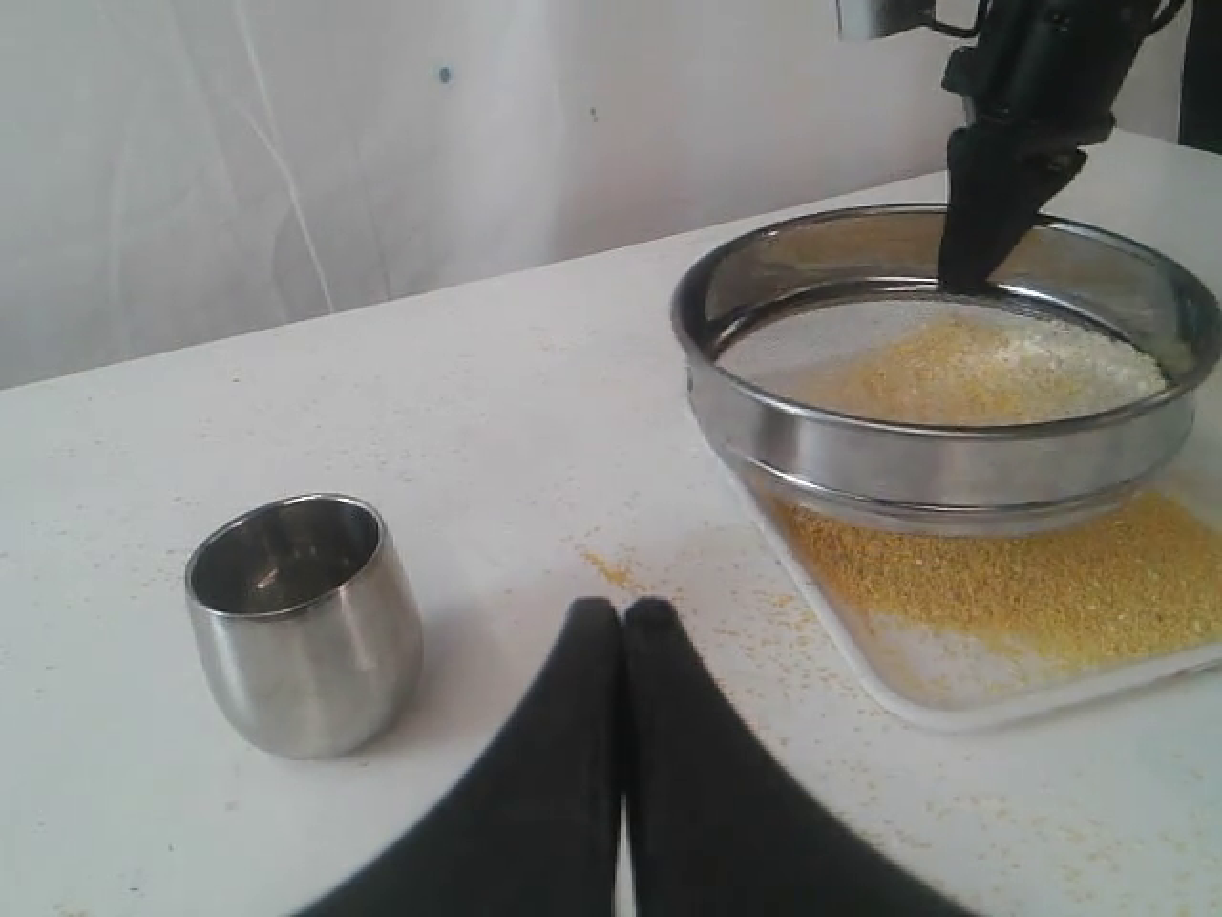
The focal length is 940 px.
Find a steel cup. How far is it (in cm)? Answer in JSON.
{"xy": [308, 619], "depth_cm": 30.7}
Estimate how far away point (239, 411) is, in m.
0.588
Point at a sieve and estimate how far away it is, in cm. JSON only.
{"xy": [936, 449], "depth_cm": 33.0}
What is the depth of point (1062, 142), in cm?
38.7
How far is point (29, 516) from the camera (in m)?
0.502
